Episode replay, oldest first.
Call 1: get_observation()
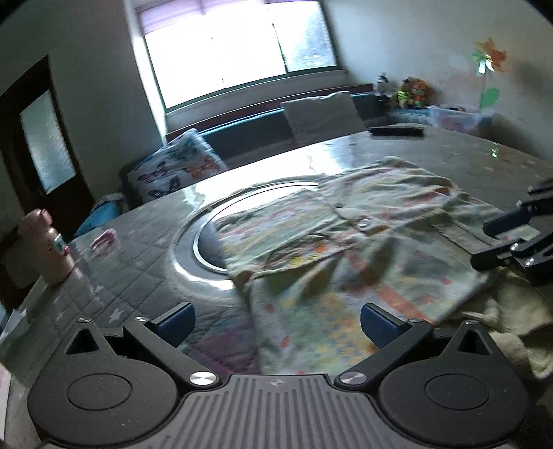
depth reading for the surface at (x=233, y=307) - 22.6 cm
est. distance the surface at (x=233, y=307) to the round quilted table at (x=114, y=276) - 23.8 cm
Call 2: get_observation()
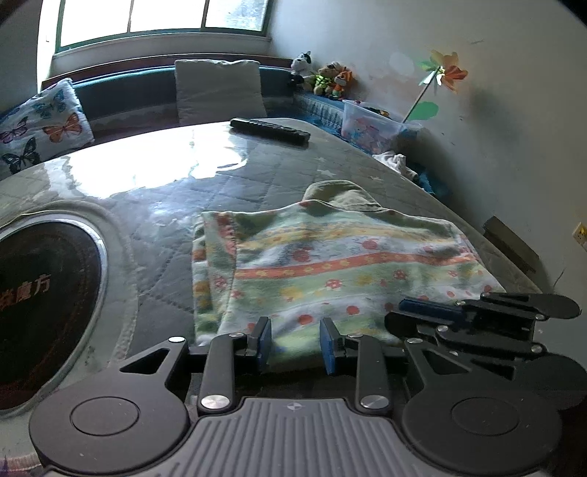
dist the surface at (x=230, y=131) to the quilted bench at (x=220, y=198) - 26.4 cm
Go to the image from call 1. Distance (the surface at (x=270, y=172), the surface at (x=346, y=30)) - 276.6 cm
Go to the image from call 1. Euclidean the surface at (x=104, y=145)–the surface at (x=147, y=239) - 189.0 cm
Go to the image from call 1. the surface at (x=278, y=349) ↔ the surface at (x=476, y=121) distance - 170.8 cm
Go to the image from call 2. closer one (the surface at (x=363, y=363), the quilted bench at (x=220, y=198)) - The surface at (x=363, y=363)
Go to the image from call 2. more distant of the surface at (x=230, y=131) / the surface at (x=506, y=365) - The surface at (x=230, y=131)
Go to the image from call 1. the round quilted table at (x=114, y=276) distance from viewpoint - 33.4 cm
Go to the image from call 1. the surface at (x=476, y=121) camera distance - 107.3 cm
